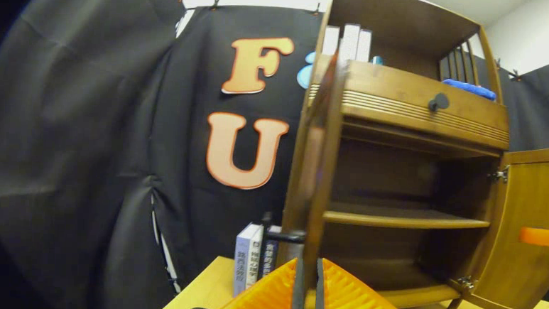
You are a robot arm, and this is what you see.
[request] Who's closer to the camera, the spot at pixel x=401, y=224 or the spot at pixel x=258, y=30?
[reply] The spot at pixel x=401, y=224.
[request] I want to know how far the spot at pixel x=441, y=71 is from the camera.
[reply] 30 in.
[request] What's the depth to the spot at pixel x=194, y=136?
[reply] 36 in.
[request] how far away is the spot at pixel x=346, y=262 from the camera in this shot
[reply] 30 in.
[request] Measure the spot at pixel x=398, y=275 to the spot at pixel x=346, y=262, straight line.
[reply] 8 in.
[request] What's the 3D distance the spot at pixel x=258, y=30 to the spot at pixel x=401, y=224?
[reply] 41 in.
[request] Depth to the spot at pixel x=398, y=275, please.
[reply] 24 in.
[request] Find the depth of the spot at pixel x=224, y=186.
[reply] 35 in.
